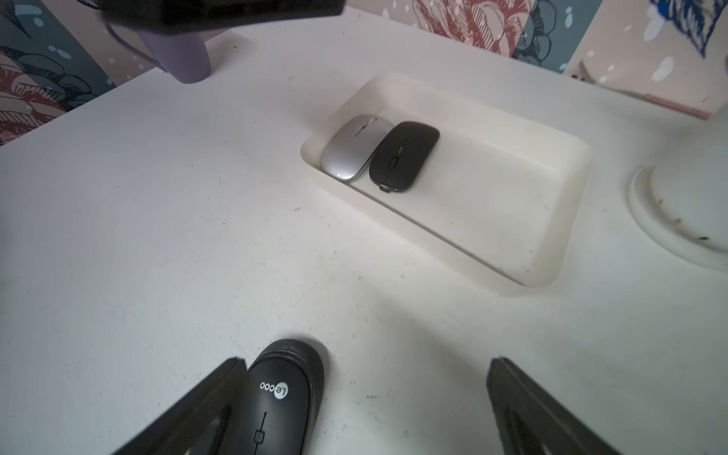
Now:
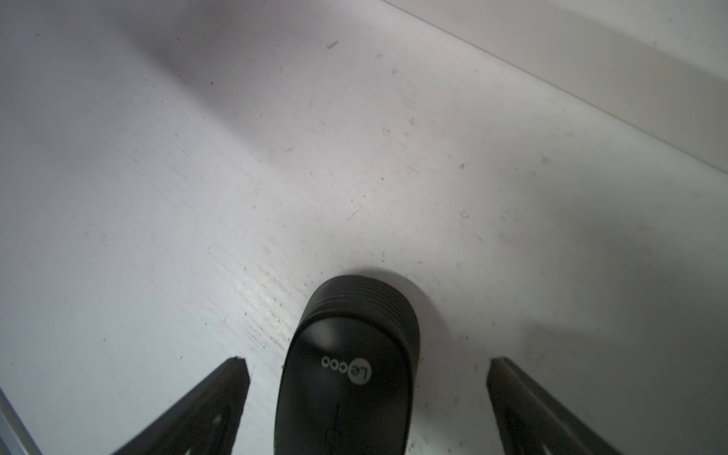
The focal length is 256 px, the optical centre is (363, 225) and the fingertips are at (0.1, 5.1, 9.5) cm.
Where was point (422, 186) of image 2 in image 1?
[337, 288]
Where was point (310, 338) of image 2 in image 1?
[256, 372]
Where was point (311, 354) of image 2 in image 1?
[255, 381]
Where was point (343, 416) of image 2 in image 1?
[268, 419]
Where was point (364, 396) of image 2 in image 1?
[281, 406]
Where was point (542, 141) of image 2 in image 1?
[401, 266]
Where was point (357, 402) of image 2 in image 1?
[277, 410]
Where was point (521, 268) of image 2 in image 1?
[388, 338]
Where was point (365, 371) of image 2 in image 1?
[284, 390]
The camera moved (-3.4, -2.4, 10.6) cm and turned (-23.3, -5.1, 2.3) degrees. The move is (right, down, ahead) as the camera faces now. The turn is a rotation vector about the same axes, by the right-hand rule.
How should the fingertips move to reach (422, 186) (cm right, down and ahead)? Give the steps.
In image 1: (337, 288)
Lens distortion: small
Without the rotation = (337, 288) rotated by (23.3, 5.1, -2.3) degrees = (361, 183)
Disparity in x = 361 - 422 = -61 px
Pixels from centre = 361 - 363 = -2 px
Depth = (focal length * move right - pixels from centre * move ahead) / disparity = (256 * (-3.4) - (-2) * 10.6) / (-61) = (-870.4 - (-21.2)) / (-61) = -849.2 / (-61) = 13.9 cm
Right of the camera = (x - centre x) * depth / focal length = (422 - 363) * 13.9 / 256 = 3.2 cm
Down from the camera = (y - centre y) * depth / focal length = (186 - 225) * 13.9 / 256 = -2.1 cm
Offset = (right, down, depth) - fingertips = (3.2, -2.1, 13.9) - (0.1, 5.1, 9.5) = (3.1, -7.2, 4.4) cm
Between the fingers? no
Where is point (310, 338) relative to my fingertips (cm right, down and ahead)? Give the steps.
In image 1: (256, 372)
Lens distortion: small
Without the rotation = (256, 372) rotated by (23.3, 5.1, -2.3) degrees = (297, 255)
Disparity in y = 255 - 338 = -83 px
Pixels from centre = 255 - 225 = 30 px
Depth = (focal length * move down - pixels from centre * move ahead) / disparity = (256 * (-2.4) - 30 * 10.6) / (-83) = (-614.4 - 318) / (-83) = -932.4 / (-83) = 11.2 cm
Right of the camera: about -2.3 cm
Down from the camera: about 4.6 cm
Offset = (right, down, depth) - fingertips = (-2.3, 4.6, 11.2) - (0.1, 5.1, 9.5) = (-2.4, -0.5, 1.7) cm
Between the fingers? no
